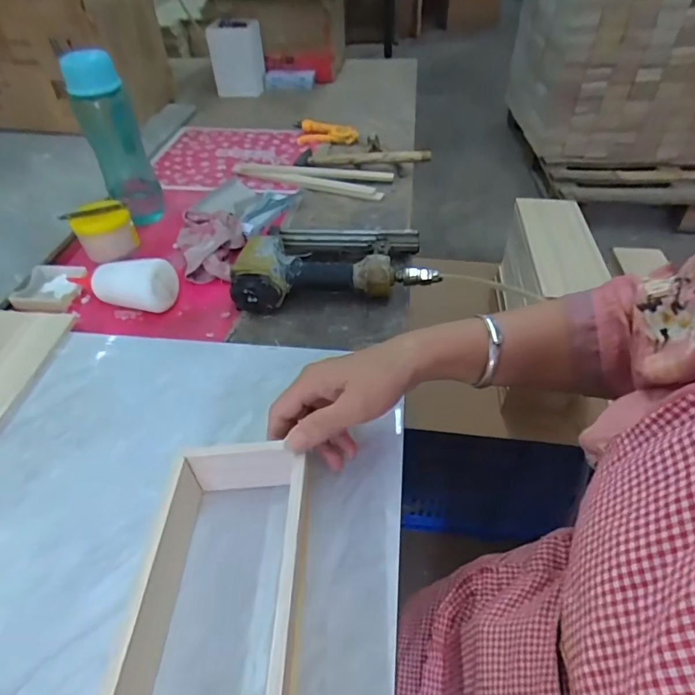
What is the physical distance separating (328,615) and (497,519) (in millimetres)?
793

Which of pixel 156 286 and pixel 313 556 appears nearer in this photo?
pixel 313 556

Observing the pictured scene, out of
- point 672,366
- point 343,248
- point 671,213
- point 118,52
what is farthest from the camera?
point 671,213

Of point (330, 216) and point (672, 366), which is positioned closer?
point (672, 366)

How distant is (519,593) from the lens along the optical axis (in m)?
0.348

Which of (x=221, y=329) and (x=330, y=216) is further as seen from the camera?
(x=330, y=216)

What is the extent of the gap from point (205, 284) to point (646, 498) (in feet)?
1.859

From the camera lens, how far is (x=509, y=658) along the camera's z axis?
313 mm

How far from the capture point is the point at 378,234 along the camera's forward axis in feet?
2.132

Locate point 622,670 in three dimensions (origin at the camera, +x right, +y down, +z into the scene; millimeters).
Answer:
(98, 115, 166)

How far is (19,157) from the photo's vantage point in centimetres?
88.3

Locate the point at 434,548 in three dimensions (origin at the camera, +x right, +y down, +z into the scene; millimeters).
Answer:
(196, 453, 1044)

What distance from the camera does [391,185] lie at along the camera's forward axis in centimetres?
81.5

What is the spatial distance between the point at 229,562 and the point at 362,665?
11.8 cm

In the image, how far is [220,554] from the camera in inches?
13.87

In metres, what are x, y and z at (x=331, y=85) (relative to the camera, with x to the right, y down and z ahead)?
(-0.044, -0.724, 1.281)

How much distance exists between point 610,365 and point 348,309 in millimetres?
309

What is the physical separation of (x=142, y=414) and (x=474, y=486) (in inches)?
27.44

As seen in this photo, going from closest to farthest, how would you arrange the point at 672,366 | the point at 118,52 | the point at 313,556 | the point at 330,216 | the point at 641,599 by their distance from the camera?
the point at 641,599
the point at 672,366
the point at 313,556
the point at 330,216
the point at 118,52

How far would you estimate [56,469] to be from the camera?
1.364ft

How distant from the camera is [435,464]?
88.9 centimetres

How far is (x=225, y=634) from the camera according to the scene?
32.2 cm

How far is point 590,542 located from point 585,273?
0.738 m
